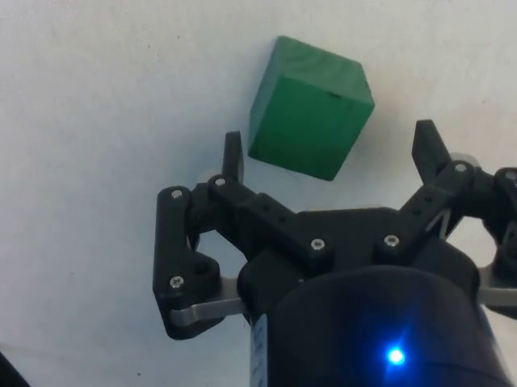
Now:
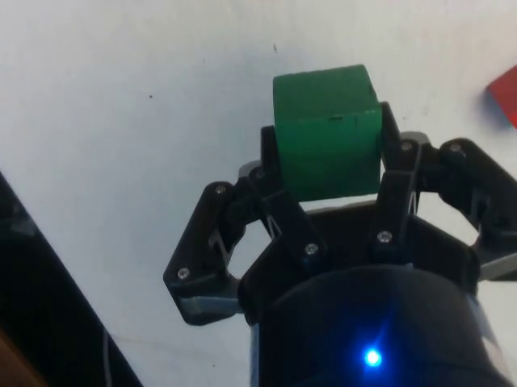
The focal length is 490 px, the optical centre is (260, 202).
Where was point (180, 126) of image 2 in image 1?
out of view
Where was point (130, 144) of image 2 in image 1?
out of view
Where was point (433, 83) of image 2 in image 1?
out of view
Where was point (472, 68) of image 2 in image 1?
out of view
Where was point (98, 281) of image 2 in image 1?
out of view
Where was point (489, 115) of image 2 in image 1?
out of view
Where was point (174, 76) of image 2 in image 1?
out of view
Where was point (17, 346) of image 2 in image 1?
out of view
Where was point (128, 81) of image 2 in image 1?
out of view
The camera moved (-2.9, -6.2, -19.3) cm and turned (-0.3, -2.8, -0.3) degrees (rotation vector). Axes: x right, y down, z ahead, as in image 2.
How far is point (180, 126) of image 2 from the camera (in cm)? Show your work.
In image 1: out of view, so can't triangulate
Depth by eye: about 43.6 cm
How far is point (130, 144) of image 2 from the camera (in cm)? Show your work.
In image 1: out of view, so can't triangulate
Depth by eye: about 45.4 cm
